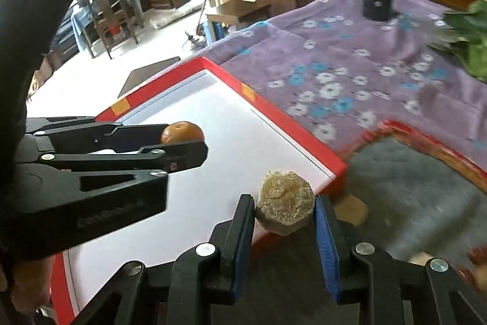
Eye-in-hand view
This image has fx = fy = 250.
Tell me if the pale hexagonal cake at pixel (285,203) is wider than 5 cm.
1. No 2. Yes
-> 1
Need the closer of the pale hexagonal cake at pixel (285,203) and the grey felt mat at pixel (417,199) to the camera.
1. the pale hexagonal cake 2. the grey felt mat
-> 1
